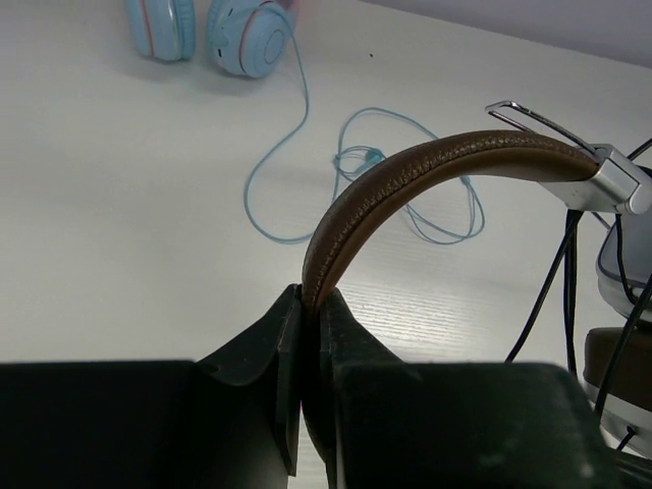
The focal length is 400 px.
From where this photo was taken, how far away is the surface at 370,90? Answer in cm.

43.6 cm.

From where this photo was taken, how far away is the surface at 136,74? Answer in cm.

38.8 cm.

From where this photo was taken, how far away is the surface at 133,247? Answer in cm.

32.4 cm.

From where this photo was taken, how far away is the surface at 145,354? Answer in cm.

29.5 cm.

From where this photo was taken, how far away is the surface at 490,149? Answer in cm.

12.7 cm.

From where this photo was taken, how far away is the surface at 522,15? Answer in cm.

50.2 cm.

